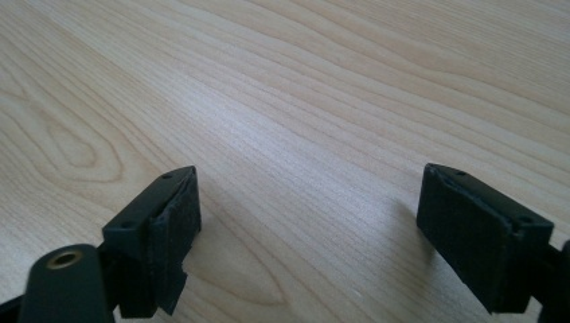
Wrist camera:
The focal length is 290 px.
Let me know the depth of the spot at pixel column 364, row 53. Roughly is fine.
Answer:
around 6 inches
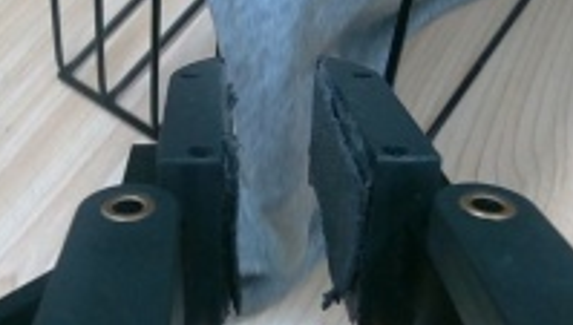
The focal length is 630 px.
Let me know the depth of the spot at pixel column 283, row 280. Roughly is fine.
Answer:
around 9 inches
